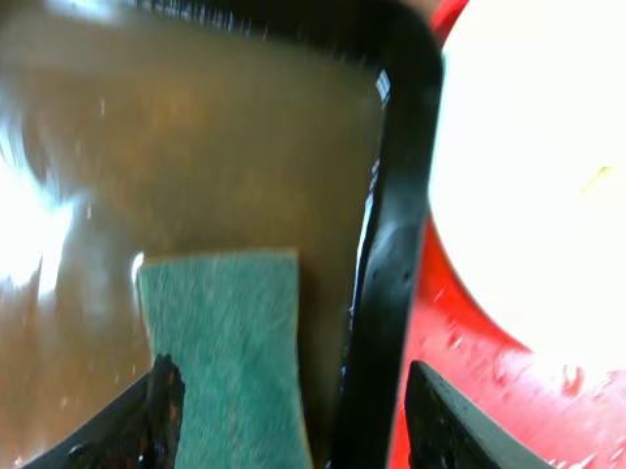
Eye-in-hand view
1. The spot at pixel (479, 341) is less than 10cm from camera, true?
No.
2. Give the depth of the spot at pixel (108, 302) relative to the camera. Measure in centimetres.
15.7cm.
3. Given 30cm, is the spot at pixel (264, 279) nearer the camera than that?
Yes.
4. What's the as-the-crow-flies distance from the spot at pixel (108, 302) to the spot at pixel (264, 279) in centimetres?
6.0cm.
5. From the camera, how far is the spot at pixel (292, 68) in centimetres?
18.1cm.
